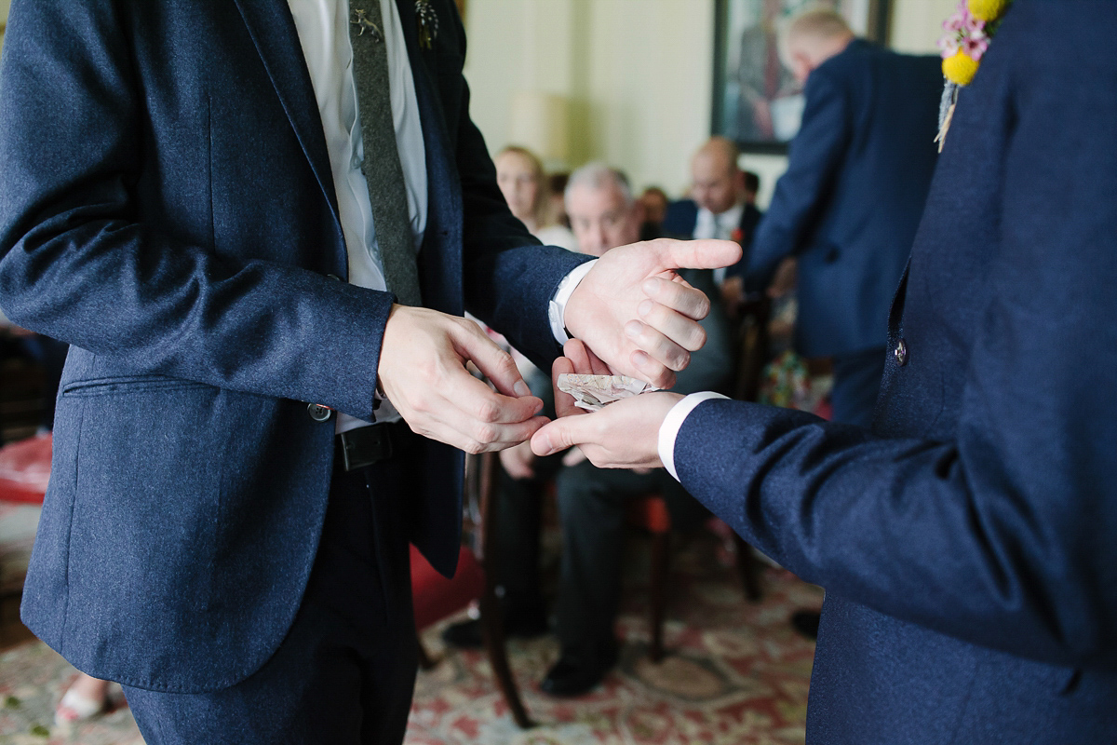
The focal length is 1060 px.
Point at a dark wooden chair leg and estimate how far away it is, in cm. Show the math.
Location: (491, 600)
Edges: (482, 454), (520, 727)
Size in the image = √((520 - 482)² + (727 - 454)²) = 276 px
Real size ≈ 55.7 cm
Distance = focal length × real size / size in the image = 1060 × 55.7 / 276 = 213.9 cm
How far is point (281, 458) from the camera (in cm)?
118.0
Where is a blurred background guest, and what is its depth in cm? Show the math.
Location: (848, 202)
Edges: (812, 631), (843, 19)
Size in the image = √((843 - 812)² + (631 - 19)²) = 613 px
Real size ≈ 138.2 cm
Distance = focal length × real size / size in the image = 1060 × 138.2 / 613 = 239.0 cm
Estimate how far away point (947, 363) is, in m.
1.044
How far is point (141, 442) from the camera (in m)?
1.126
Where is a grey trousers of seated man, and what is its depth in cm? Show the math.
Location: (602, 547)
Edges: (564, 654), (629, 470)
Size in the image = √((629 - 564)² + (654 - 470)²) = 195 px
Real size ≈ 42.5 cm
Distance = focal length × real size / size in the image = 1060 × 42.5 / 195 = 231.0 cm
